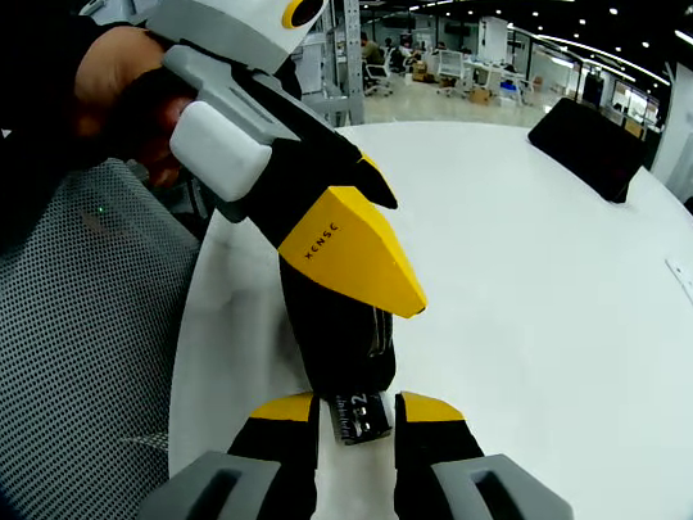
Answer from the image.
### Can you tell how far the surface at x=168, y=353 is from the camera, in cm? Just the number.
18.6

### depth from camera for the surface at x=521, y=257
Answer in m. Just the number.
0.206

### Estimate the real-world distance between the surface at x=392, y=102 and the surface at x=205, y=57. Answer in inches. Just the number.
122.3

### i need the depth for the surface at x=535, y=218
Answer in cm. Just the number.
24.3

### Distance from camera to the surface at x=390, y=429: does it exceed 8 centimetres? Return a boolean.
True

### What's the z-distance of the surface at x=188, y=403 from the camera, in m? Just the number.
0.136

